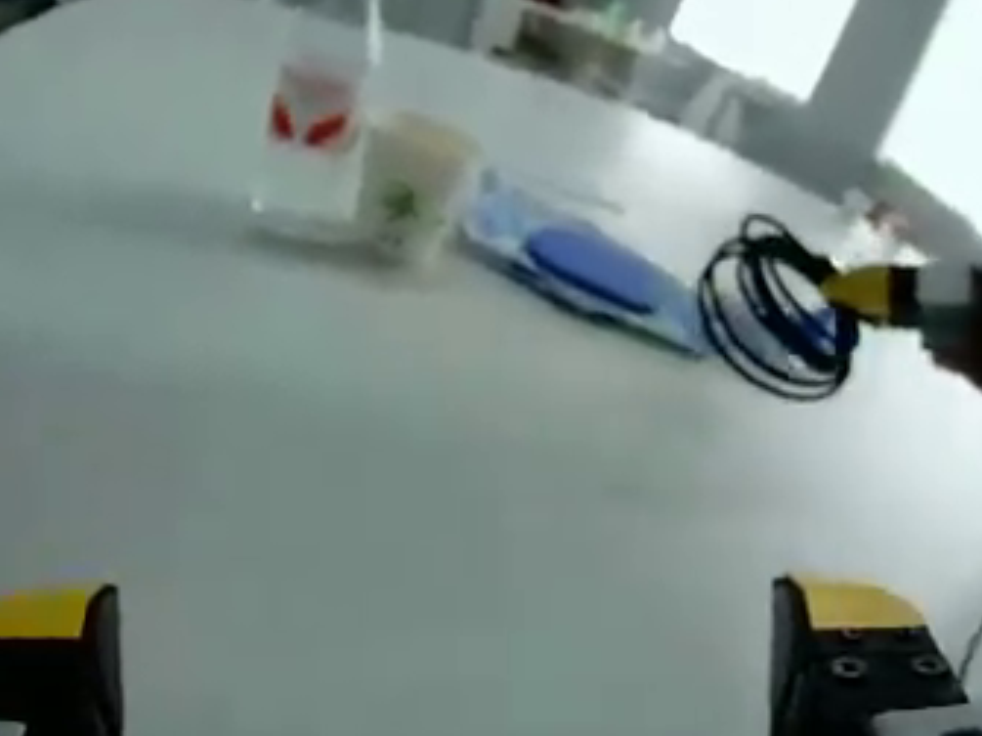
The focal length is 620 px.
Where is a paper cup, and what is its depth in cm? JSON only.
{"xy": [420, 162], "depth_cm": 34.7}
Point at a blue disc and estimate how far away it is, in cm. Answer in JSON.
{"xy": [578, 256], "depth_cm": 45.4}
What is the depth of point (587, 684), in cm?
20.0
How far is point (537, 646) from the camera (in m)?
0.209
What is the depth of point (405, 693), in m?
0.181
